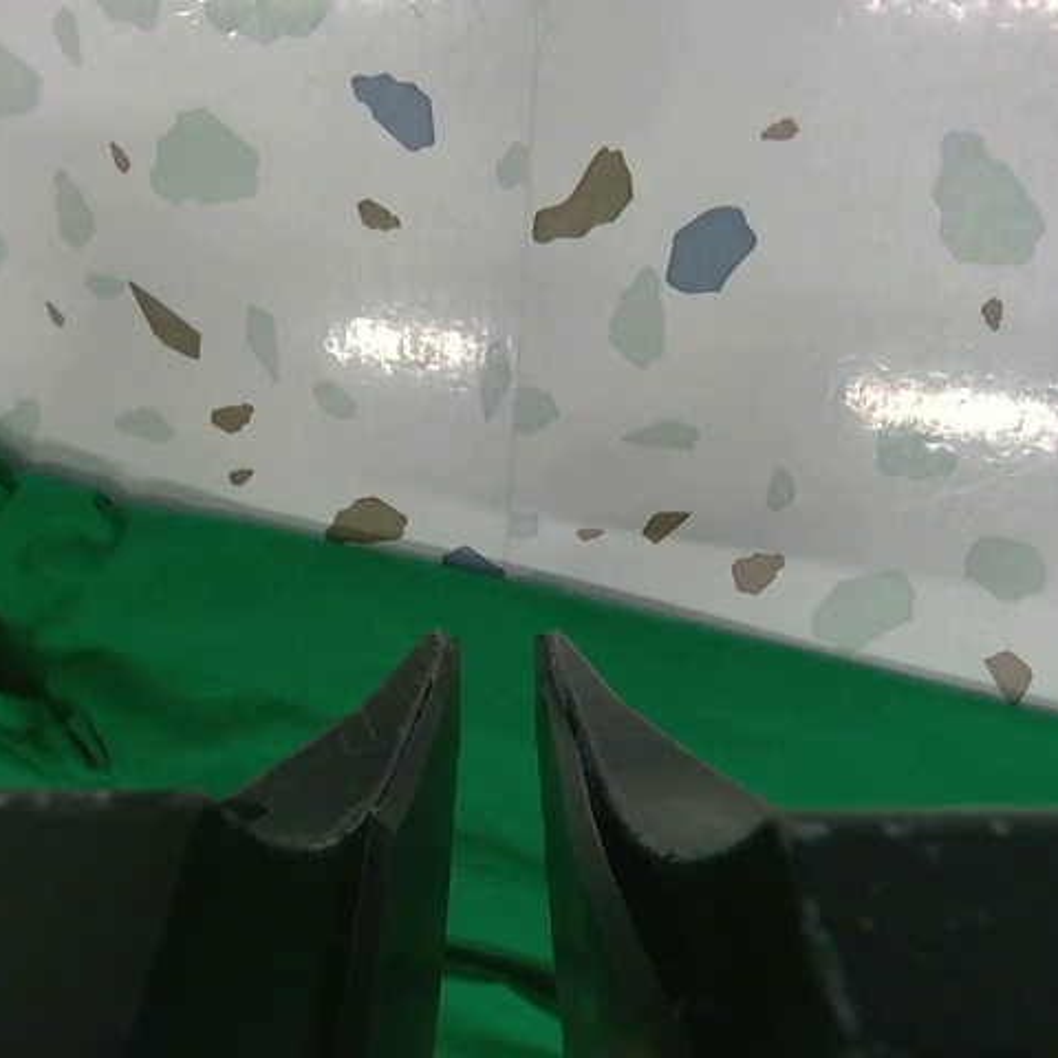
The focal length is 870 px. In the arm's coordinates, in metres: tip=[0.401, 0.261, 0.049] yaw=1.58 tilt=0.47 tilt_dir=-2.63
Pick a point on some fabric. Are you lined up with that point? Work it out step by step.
Fabric: at (111, 644)
Spot straight below the gripper: (537, 552)
Error right in the image ≈ -0.095 m
Error up in the image ≈ -0.027 m
Image right, in the arm's axes = (cos(yaw), sin(yaw)) = (cos(1.58), sin(1.58)) = (-0.009, 1.000)
Image up, in the arm's axes = (-sin(yaw), cos(yaw)) = (-1.000, -0.009)
Move = error right × image right + error up × image up = -0.095 × (-0.009, 1.000) + (-0.027) × (-1.000, -0.009) = (0.028, -0.095) m
Target = tip + move = (0.401, 0.261) + (0.028, -0.095) = (0.429, 0.166) m
Length of the move = √(0.028² + (-0.095)²) = 0.099 m
Lined up (within 0.02 m)? 0.099 ≥ 0.02, so no
